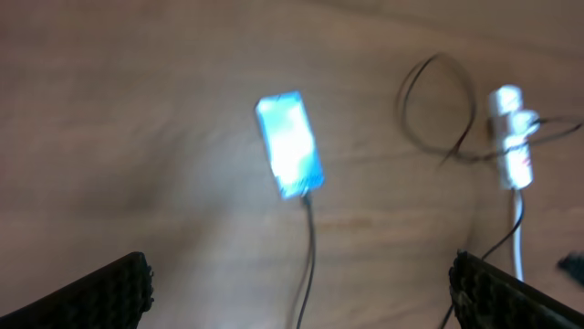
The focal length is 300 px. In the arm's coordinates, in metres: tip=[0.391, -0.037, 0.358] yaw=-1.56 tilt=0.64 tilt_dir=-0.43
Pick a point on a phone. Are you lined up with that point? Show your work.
Phone: at (288, 137)
Going straight down, the gripper lands at: (216, 213)
Offset right in the image ≈ 0.107 m
Offset up in the image ≈ 0.122 m
Image right, in the arm's axes = (cos(yaw), sin(yaw)) = (cos(-1.56), sin(-1.56)) = (0.011, -1.000)
Image up, in the arm's axes = (-sin(yaw), cos(yaw)) = (1.000, 0.011)
Move = offset right × image right + offset up × image up = 0.107 × (0.011, -1.000) + 0.122 × (1.000, 0.011) = (0.123, -0.106) m
New position = tip + move = (0.391, -0.037) + (0.123, -0.106) = (0.514, -0.143) m
Distance to move = √(0.123² + (-0.106)²) = 0.162 m
Lined up (within 0.02 m)? 0.162 ≥ 0.02, so no
